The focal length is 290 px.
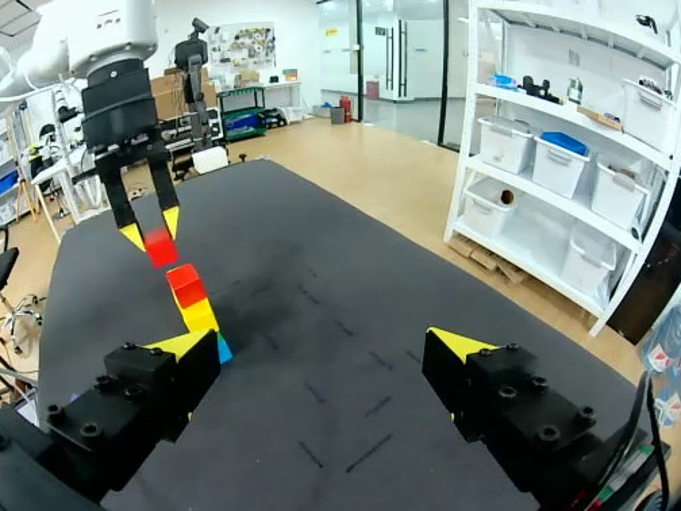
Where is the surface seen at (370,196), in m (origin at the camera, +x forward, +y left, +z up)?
(2.174, -0.236, 0.453)

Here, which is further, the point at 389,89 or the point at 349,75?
the point at 349,75

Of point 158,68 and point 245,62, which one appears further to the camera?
point 245,62

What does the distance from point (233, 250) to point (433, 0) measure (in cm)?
355.6

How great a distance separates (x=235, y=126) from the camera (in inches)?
137.22

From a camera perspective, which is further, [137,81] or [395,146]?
[395,146]

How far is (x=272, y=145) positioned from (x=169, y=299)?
3.264m

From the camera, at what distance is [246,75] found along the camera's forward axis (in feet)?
10.691

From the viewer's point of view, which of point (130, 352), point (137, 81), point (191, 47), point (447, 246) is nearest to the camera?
point (130, 352)

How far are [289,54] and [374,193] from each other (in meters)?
3.014

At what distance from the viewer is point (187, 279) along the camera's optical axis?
251 mm

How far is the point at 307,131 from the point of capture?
12.015ft

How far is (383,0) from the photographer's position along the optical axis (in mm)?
2601

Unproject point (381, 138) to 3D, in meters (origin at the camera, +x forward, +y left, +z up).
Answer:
(3.382, -0.530, 1.471)

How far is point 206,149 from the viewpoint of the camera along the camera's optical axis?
2503mm

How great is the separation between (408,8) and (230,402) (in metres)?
3.954

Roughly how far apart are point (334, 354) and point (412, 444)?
14.0cm

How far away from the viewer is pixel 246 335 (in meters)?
0.343

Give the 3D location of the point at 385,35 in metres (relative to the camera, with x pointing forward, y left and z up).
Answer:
(2.927, -0.631, 2.882)

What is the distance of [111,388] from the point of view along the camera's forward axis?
0.053m

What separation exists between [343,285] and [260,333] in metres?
0.139

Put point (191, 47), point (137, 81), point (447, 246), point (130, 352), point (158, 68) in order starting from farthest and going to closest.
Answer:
1. point (158, 68)
2. point (191, 47)
3. point (447, 246)
4. point (137, 81)
5. point (130, 352)

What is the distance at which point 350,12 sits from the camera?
3.025m
